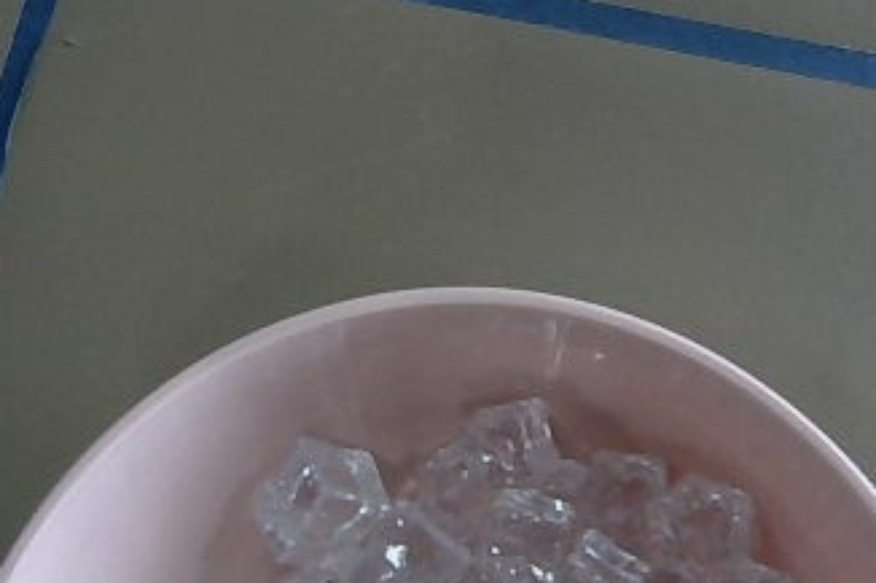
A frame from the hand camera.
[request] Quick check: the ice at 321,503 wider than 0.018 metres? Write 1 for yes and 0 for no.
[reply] 1
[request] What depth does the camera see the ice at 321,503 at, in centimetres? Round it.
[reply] In this image, the depth of the ice at 321,503 is roughly 30 centimetres.
